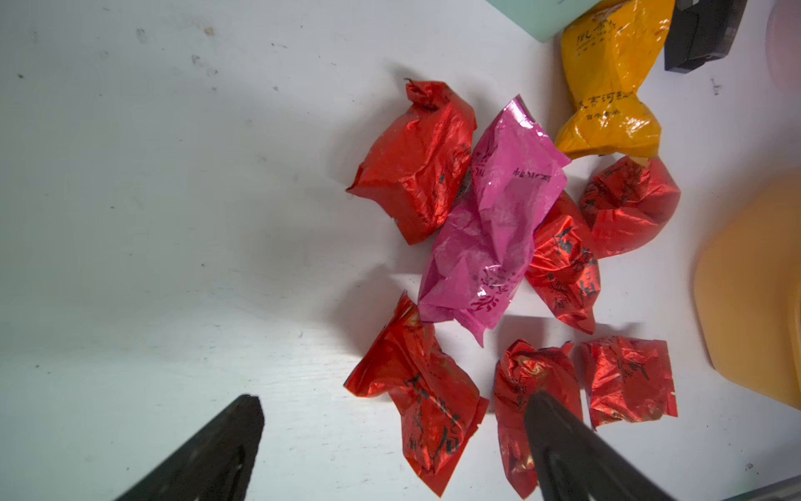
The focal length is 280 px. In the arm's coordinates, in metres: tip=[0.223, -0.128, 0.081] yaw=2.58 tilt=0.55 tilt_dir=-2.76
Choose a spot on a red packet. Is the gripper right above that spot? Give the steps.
Red packet: pixel (404, 366)
Going straight down, the gripper lands at: (367, 354)
Error right in the picture ≈ 0.016 m
Error up in the picture ≈ -0.004 m
Picture right, in the arm's axes = (cos(yaw), sin(yaw)) = (cos(2.58), sin(2.58)) = (-0.846, 0.533)
Picture up, in the arm's axes = (-sin(yaw), cos(yaw)) = (-0.533, -0.846)
Move = error right · picture right + error up · picture up = 0.016 · (-0.846, 0.533) + (-0.004) · (-0.533, -0.846) = (-0.011, 0.012) m
New position = tip + move = (0.223, -0.128) + (-0.011, 0.012) = (0.212, -0.116) m
Length of the move = √((-0.011)² + 0.012²) = 0.016 m
Lined up (within 0.02 m)? 0.016 < 0.02, so yes
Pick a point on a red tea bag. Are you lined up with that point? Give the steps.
Red tea bag: pixel (413, 169)
Going straight down, the gripper lands at: (367, 354)
Error right in the picture ≈ 0.023 m
Error up in the picture ≈ 0.084 m
Picture right, in the arm's axes = (cos(yaw), sin(yaw)) = (cos(2.58), sin(2.58)) = (-0.846, 0.533)
Picture up, in the arm's axes = (-sin(yaw), cos(yaw)) = (-0.533, -0.846)
Move = error right · picture right + error up · picture up = 0.023 · (-0.846, 0.533) + 0.084 · (-0.533, -0.846) = (-0.064, -0.059) m
New position = tip + move = (0.223, -0.128) + (-0.064, -0.059) = (0.159, -0.187) m
Length of the move = √((-0.064)² + (-0.059)²) = 0.087 m
Lined up (within 0.02 m)? 0.087 ≥ 0.02, so no
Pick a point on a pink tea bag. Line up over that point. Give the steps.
Pink tea bag: pixel (482, 253)
Going straight down, the gripper lands at: (367, 354)
Error right in the picture ≈ 0.059 m
Error up in the picture ≈ 0.045 m
Picture right, in the arm's axes = (cos(yaw), sin(yaw)) = (cos(2.58), sin(2.58)) = (-0.846, 0.533)
Picture up, in the arm's axes = (-sin(yaw), cos(yaw)) = (-0.533, -0.846)
Move = error right · picture right + error up · picture up = 0.059 · (-0.846, 0.533) + 0.045 · (-0.533, -0.846) = (-0.074, -0.007) m
New position = tip + move = (0.223, -0.128) + (-0.074, -0.007) = (0.149, -0.135) m
Length of the move = √((-0.074)² + (-0.007)²) = 0.074 m
Lined up already (within 0.02 m)? 0.074 ≥ 0.02, so no
